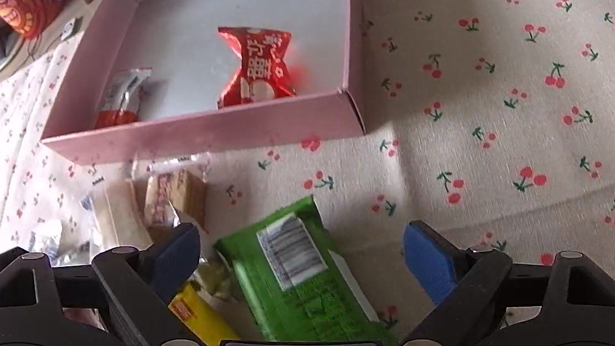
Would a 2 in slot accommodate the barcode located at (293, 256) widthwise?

yes

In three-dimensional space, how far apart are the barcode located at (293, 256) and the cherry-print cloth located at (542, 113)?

Looks like 6.0 in.

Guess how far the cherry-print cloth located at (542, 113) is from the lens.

The camera is 7.8 in from the cherry-print cloth located at (542, 113).

